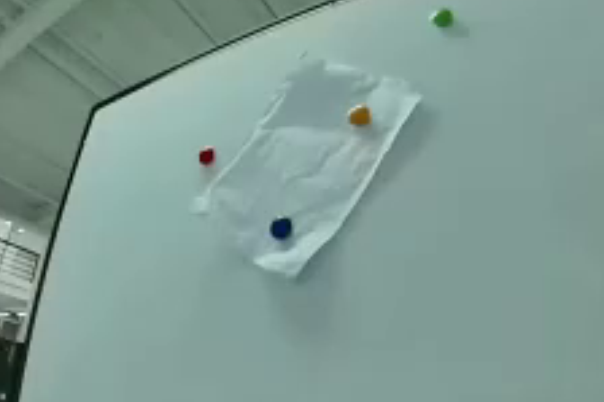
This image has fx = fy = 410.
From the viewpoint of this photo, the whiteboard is 33.2 cm away.
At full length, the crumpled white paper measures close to 30.5 cm.
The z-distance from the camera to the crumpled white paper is 53.0 cm.
